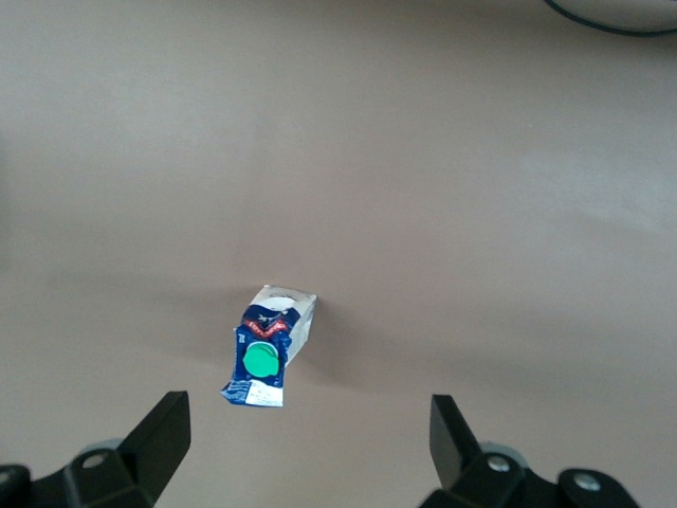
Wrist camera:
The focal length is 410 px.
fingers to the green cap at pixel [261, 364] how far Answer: 246 mm
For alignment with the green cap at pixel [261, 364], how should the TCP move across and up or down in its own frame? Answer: left 64 mm, down 73 mm
